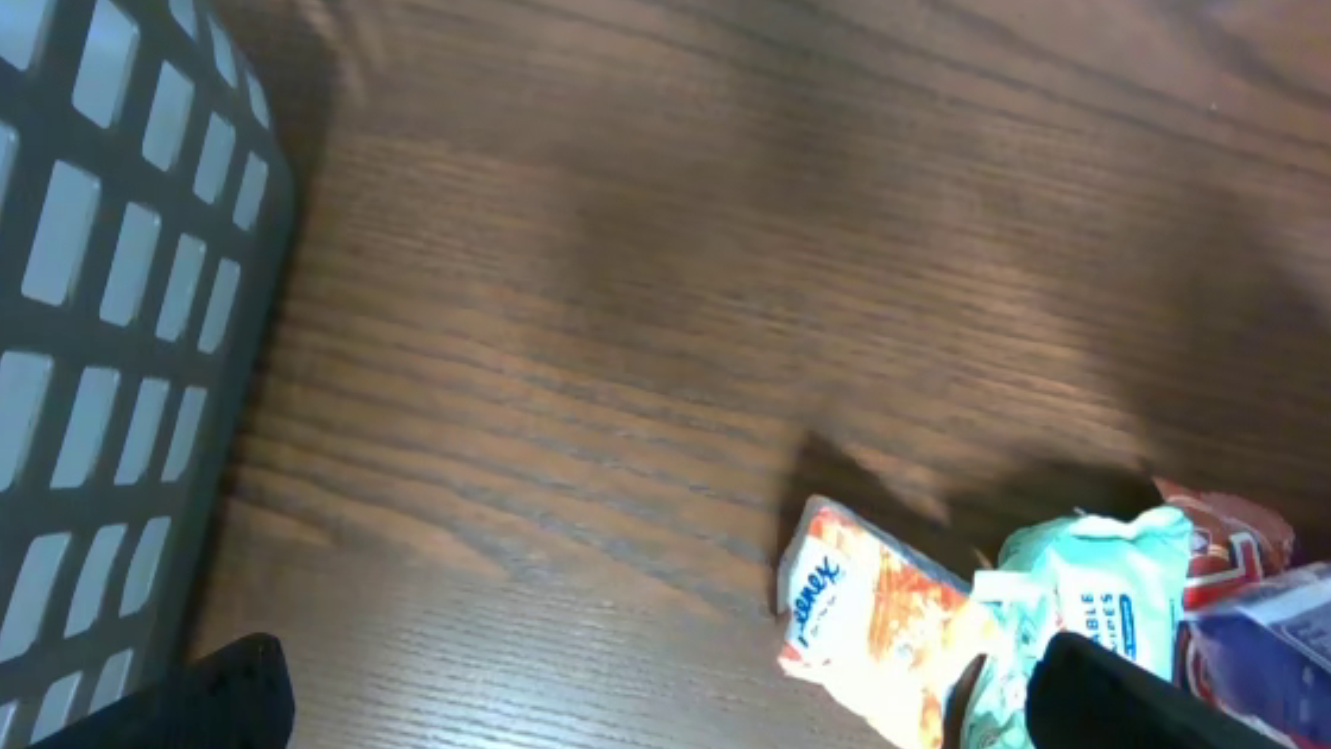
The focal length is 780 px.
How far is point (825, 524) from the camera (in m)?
0.225
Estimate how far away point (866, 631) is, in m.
0.215
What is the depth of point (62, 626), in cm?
17.7
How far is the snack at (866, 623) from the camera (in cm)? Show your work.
Physical size ≈ 5.7 cm
Edges: (780, 571), (956, 679)
Apparent size = √((956 − 780)² + (679 − 571)²) = 206 px
Distance from the camera = focal length × physical size / apparent size = 780 × 5.7 / 206 = 21.6 cm
